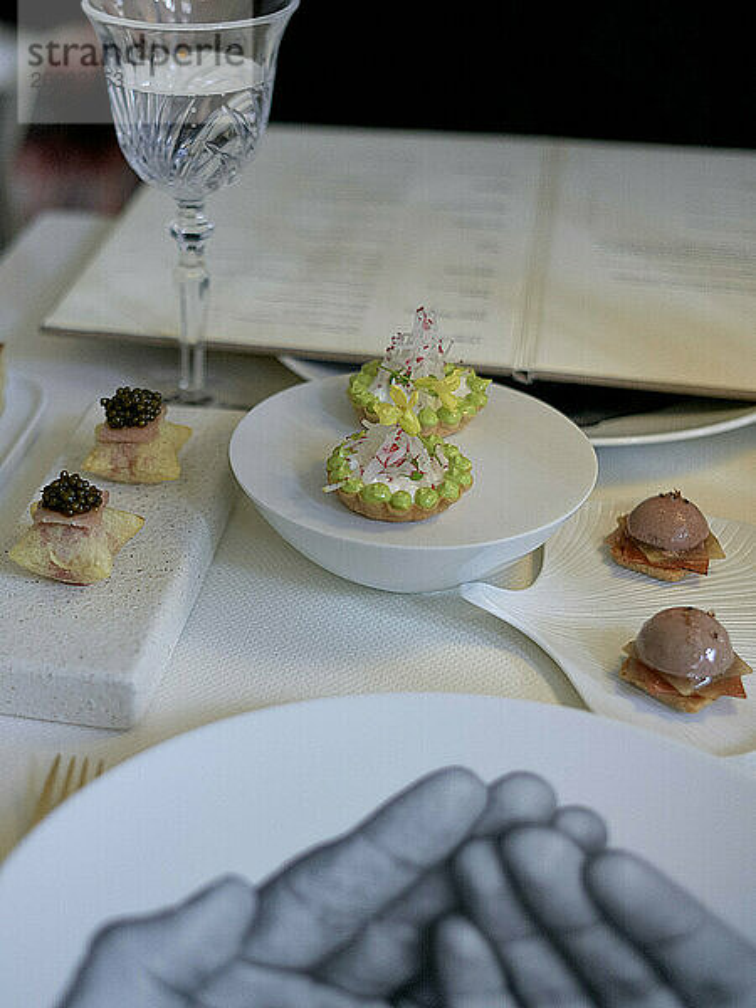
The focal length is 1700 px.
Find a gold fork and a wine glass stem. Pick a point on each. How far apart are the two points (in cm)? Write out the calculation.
Gold fork: pixel (66, 785), depth ~ 52.1 cm
Wine glass stem: pixel (192, 298), depth ~ 71.0 cm
Difference across the image ~ 17.4 cm
Depth difference = 71.0 - 52.1 = 18.9 cm
Total distance = sqrt(difference across the image**2 + depth difference**2) = sqrt(17.4**2 + 18.9**2) = 25.7 cm
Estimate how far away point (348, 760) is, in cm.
51.2
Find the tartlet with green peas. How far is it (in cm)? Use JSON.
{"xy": [397, 474], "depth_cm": 58.2}
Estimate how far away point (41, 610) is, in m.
0.56
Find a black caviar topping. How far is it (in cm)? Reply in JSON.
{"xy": [71, 494], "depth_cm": 57.1}
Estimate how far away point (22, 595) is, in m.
0.57
